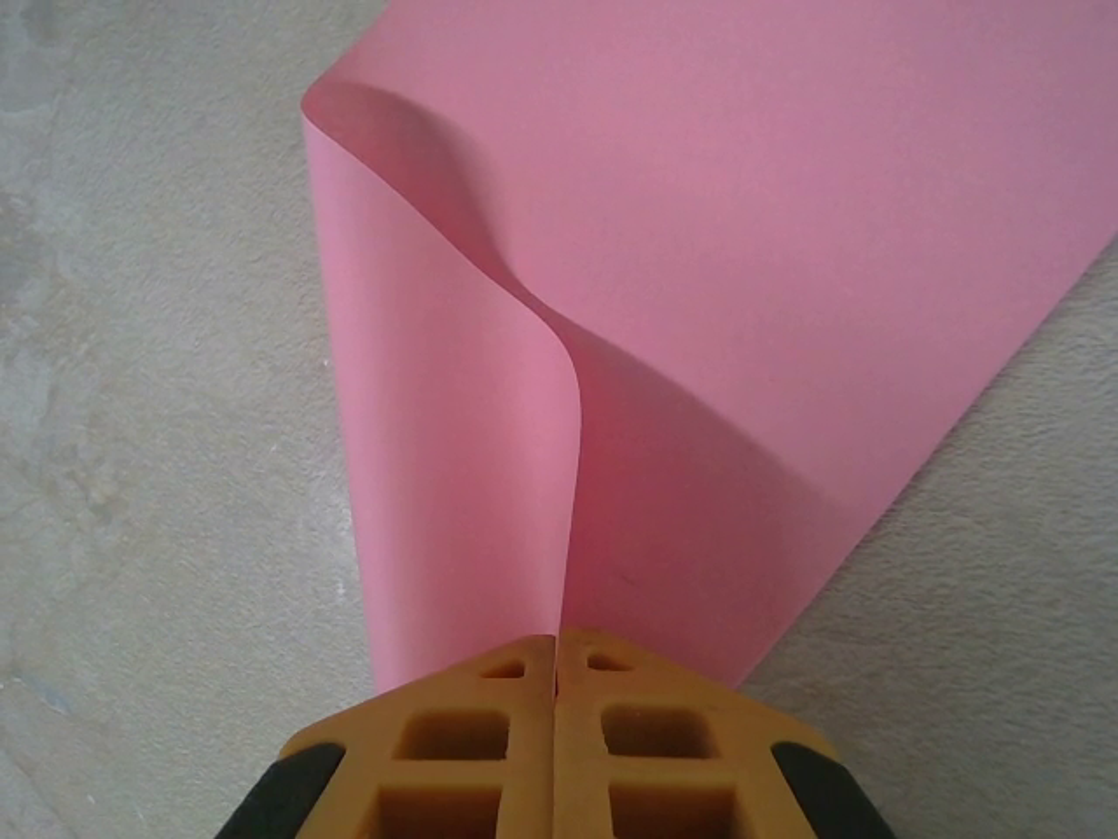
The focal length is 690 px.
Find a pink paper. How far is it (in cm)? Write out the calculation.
Location: (676, 270)
Edges: (334, 343), (1021, 343)
Size in pixels = 1021 - 334 = 687 px
Physical size ~ 9.3 cm
Distance = focal length * physical size / size in pixels = 690 * 9.3 / 687 = 9.3 cm
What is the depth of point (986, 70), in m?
0.077
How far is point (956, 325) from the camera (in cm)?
7.8
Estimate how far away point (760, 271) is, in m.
0.086
